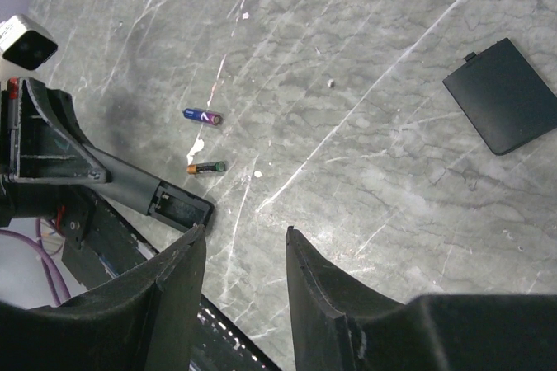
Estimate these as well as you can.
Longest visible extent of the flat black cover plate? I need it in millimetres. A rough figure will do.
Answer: 58
